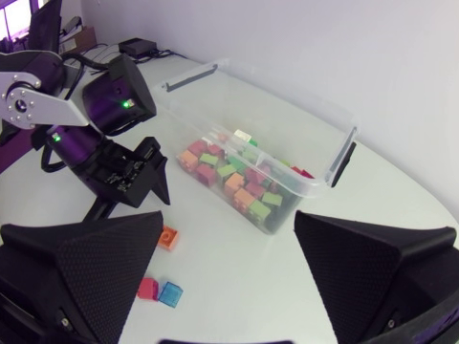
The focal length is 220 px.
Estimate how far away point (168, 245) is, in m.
0.303
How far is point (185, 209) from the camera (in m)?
0.366
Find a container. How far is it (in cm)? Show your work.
Location: (264, 138)
Opposite edges: (205, 186), (285, 81)
Apparent size = sqrt((285 - 205)^2 + (186 - 81)^2) = 132 px
Physical size: about 23.5 cm
Distance = focal length * physical size / apparent size = 220 * 23.5 / 132 = 39.2 cm
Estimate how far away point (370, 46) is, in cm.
38.4
